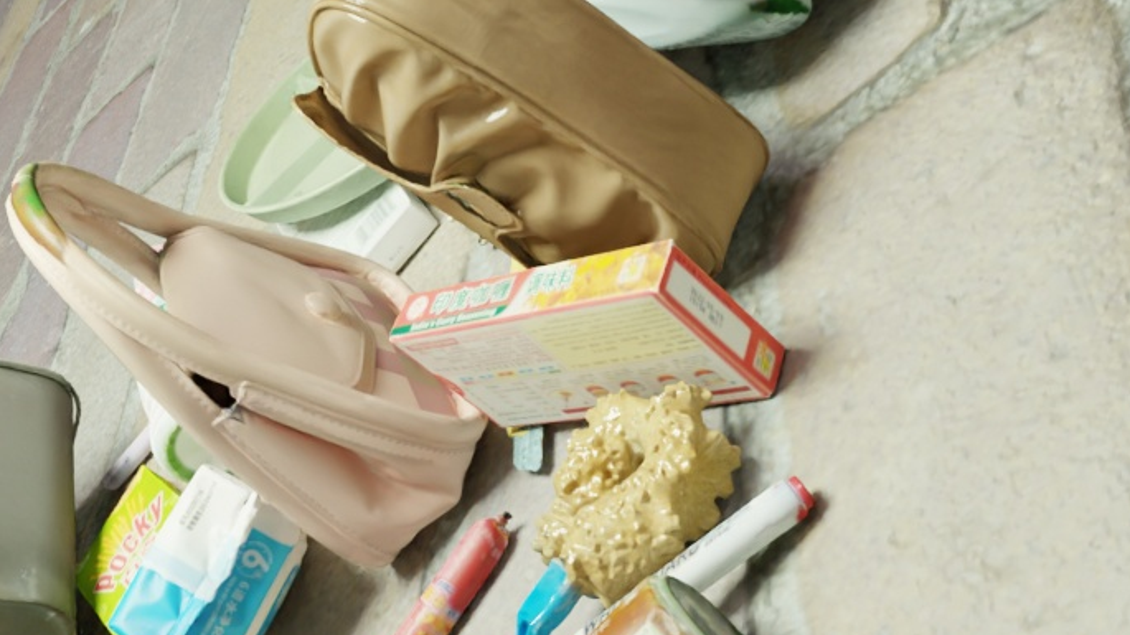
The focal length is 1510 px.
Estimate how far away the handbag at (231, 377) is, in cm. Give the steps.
Endpoints: (25, 165), (407, 547)
Real size: about 25.6 cm
Size in pixels = sqrt((407 - 25)^2 + (547 - 165)^2) = 540 px
Distance from the camera = focal length * real size / size in pixels = 1510 * 25.6 / 540 = 71.6 cm
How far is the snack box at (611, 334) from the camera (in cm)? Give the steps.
Endpoints: (409, 357), (753, 317)
Real size: about 14.3 cm
Size in pixels = sqrt((753 - 409)^2 + (357 - 317)^2) = 346 px
Distance from the camera = focal length * real size / size in pixels = 1510 * 14.3 / 346 = 62.4 cm
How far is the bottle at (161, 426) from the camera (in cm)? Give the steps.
Endpoints: (135, 284), (203, 467)
Real size: about 12.3 cm
Size in pixels = sqrt((203 - 135)^2 + (467 - 284)^2) = 195 px
Distance from the camera = focal length * real size / size in pixels = 1510 * 12.3 / 195 = 95.2 cm
